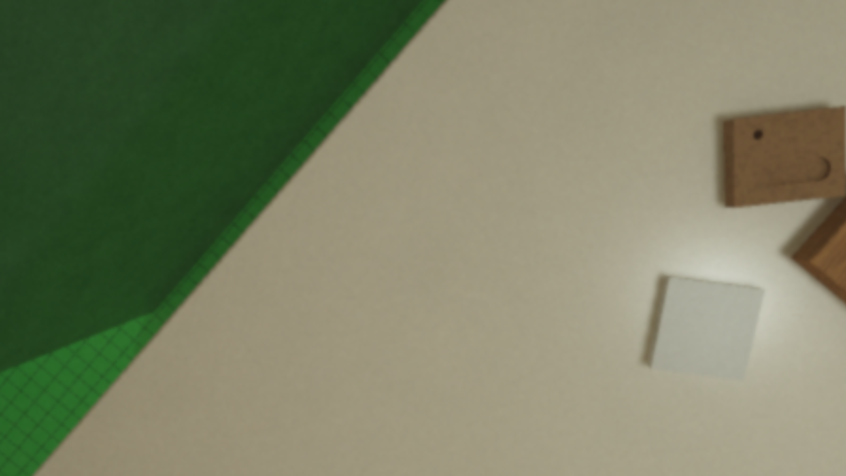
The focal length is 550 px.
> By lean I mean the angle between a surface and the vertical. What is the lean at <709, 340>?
90 deg
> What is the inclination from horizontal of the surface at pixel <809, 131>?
0 deg
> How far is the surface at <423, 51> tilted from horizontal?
0 deg
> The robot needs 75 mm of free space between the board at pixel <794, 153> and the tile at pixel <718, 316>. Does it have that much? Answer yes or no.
no
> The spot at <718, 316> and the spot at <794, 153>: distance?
101 mm
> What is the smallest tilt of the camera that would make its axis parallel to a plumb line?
5 deg
